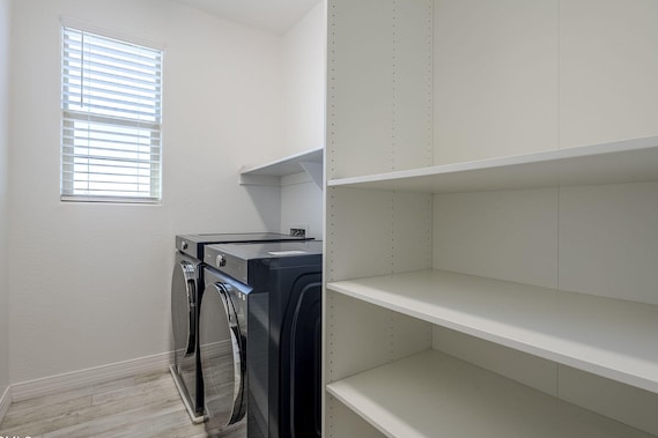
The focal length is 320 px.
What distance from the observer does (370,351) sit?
3.92ft

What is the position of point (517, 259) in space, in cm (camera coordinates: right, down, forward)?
(66, 14, 113)

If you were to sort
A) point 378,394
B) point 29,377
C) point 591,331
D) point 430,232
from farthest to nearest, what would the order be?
point 29,377, point 430,232, point 378,394, point 591,331

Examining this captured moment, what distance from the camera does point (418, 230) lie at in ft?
4.45

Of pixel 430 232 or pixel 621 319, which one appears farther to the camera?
pixel 430 232

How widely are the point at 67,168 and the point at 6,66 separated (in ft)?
2.05

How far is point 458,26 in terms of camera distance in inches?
50.7

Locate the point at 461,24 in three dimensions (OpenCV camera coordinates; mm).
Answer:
(526, -772, 1276)

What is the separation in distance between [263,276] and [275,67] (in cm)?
230

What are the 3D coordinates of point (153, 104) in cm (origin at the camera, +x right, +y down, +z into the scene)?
(-131, -85, 231)

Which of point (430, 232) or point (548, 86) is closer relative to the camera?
point (548, 86)

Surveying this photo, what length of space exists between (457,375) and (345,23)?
1.32m

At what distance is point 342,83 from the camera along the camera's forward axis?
43.5 inches

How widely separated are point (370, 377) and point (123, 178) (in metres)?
2.13

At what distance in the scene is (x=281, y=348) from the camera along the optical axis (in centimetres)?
115

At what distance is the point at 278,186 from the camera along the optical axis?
2.82 meters

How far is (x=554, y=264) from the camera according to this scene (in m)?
1.04

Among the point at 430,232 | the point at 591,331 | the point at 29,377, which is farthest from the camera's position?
the point at 29,377

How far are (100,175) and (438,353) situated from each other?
2360mm

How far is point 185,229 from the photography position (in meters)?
2.40

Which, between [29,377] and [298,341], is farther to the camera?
[29,377]

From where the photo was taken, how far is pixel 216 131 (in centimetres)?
254

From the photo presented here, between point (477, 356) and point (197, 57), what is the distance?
2.70 m
